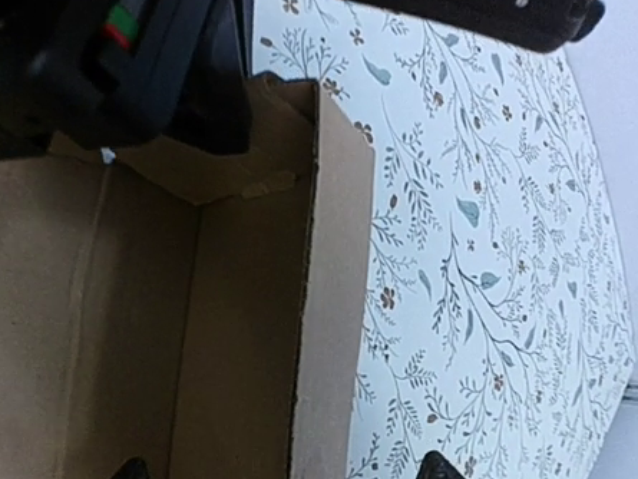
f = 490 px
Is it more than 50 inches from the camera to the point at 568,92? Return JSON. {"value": false}
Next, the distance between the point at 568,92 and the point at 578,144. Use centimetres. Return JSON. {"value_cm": 6.6}
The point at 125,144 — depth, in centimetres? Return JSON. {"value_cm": 7.6}
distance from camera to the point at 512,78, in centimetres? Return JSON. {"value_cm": 44.4}
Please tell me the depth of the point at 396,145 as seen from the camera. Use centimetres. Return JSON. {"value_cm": 32.2}
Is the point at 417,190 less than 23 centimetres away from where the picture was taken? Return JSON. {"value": false}
